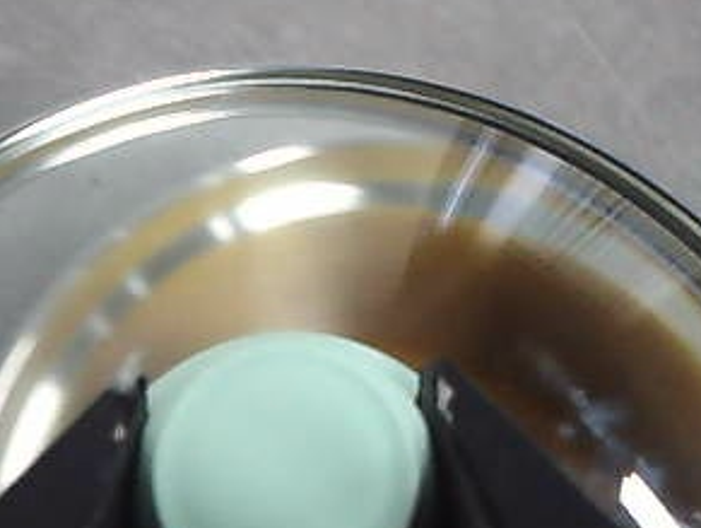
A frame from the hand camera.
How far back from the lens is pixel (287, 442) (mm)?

I'd estimate 110 mm.

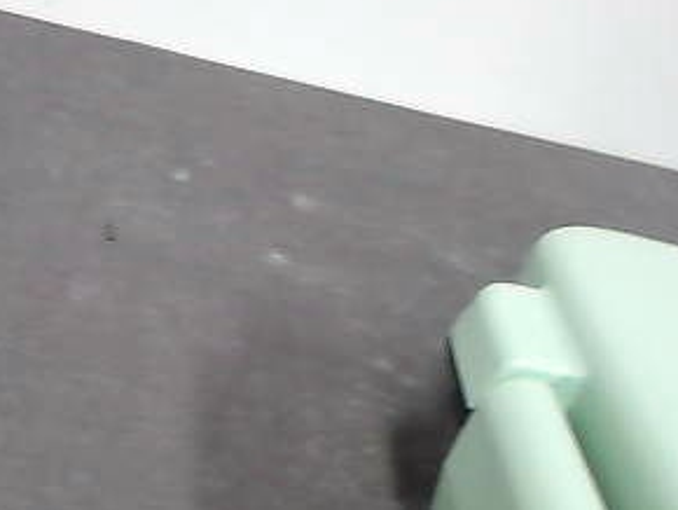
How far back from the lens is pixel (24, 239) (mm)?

I'd estimate 424 mm.

